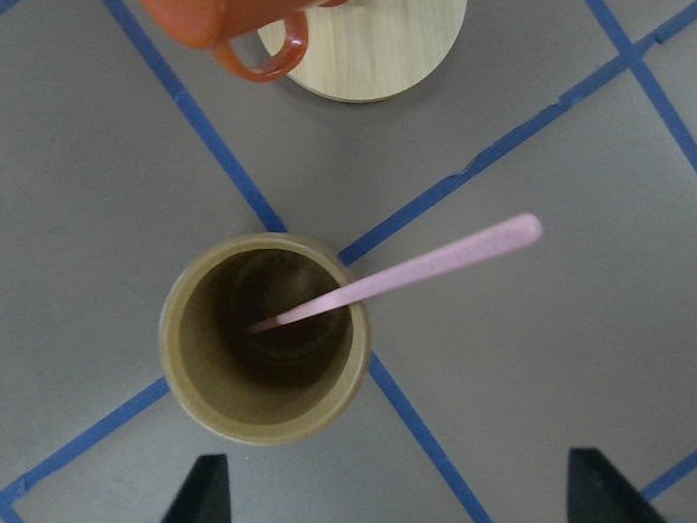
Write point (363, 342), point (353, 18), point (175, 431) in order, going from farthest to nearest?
point (175, 431), point (353, 18), point (363, 342)

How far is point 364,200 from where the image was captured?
34.1 centimetres

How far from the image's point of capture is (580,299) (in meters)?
0.349

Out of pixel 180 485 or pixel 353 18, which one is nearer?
pixel 353 18

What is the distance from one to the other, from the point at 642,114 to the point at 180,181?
11.30 inches

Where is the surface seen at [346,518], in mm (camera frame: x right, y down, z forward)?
(-1, 164, 354)

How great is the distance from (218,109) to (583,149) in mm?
225

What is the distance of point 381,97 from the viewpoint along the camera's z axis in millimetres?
327

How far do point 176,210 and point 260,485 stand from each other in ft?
0.588

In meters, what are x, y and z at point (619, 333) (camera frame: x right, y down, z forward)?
(0.172, 0.046, 0.351)

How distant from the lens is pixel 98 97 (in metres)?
0.332

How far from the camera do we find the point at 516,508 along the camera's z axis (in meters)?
0.357

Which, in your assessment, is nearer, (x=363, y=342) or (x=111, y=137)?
(x=363, y=342)

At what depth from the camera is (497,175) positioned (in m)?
0.343

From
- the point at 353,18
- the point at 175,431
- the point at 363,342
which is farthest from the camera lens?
the point at 175,431

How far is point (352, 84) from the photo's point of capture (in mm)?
326

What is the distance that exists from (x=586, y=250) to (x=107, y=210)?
0.295 m

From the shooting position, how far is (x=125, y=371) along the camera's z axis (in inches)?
13.50

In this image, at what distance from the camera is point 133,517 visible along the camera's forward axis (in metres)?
0.349

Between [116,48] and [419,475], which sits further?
[419,475]

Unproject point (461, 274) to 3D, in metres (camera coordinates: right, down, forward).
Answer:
(0.070, 0.008, 0.346)

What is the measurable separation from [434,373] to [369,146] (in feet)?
0.482

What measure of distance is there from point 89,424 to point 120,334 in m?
0.060
